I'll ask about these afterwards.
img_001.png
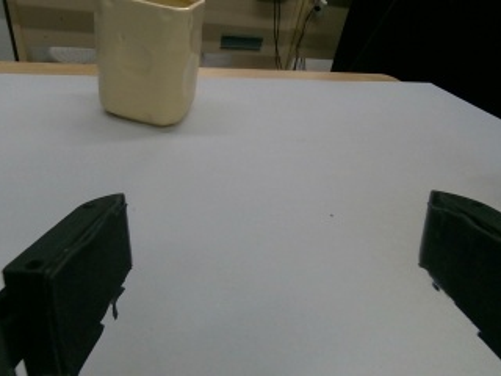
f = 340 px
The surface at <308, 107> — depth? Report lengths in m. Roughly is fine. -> 0.45 meters.
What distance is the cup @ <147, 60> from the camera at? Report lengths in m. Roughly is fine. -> 0.28 meters.
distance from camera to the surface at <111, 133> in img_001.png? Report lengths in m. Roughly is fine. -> 0.30 meters.
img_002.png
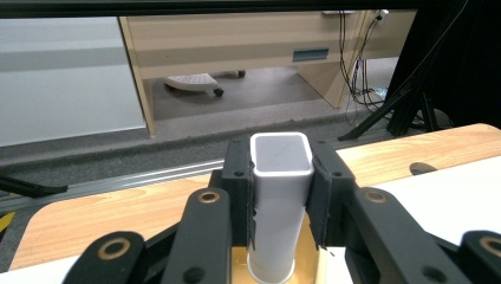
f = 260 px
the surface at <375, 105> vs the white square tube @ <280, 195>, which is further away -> The surface at <375, 105>.
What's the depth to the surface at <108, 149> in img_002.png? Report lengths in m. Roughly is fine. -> 1.30 meters.
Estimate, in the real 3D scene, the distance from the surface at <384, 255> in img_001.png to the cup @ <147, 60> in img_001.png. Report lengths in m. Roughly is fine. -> 0.25 meters.
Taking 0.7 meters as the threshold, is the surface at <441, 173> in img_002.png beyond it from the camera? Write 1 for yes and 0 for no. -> 0
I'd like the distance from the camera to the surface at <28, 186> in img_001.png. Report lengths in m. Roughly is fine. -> 0.23 meters.
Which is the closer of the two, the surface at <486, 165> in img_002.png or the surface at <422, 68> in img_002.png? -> The surface at <486, 165> in img_002.png.
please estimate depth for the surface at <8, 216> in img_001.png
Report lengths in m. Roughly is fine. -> 0.20 meters.
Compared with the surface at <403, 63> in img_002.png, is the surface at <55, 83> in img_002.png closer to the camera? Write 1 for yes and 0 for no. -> 1
